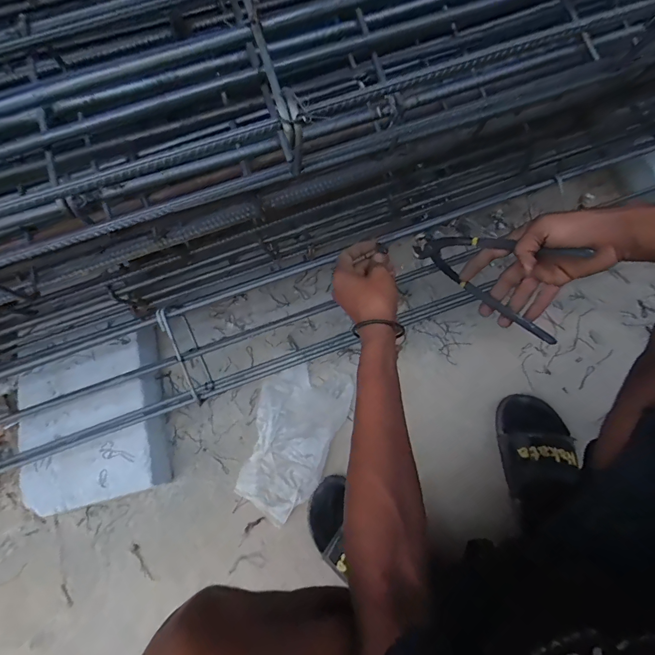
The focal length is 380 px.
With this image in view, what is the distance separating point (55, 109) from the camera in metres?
0.32

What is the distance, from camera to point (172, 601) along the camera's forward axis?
589mm

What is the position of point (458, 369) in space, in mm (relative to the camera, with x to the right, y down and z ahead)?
(229, 73, 664)

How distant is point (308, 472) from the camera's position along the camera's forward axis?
2.004 ft

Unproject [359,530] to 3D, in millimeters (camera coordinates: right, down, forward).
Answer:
(26, 163, 308)

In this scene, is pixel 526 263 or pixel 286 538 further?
pixel 286 538

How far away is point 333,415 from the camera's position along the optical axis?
0.62 meters

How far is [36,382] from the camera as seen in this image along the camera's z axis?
615 millimetres

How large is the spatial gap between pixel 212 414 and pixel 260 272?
0.26 m

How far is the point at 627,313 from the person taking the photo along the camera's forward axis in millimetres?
666

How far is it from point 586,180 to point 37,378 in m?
1.06

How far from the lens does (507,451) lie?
592 millimetres

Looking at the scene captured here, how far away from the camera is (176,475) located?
0.64 m

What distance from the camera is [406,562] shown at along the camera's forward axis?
0.30 m

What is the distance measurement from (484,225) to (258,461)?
1.966 feet

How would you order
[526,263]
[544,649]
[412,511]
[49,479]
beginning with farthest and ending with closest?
[49,479] → [526,263] → [412,511] → [544,649]

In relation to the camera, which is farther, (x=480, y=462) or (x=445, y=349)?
(x=445, y=349)

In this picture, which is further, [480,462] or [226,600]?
[480,462]

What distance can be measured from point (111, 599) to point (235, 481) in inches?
9.75

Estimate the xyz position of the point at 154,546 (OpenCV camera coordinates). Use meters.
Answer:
(-0.278, 0.351, 0.617)

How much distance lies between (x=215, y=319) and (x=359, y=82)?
0.47m

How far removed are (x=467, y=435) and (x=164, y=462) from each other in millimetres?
503

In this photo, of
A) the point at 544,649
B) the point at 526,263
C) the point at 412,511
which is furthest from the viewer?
the point at 526,263
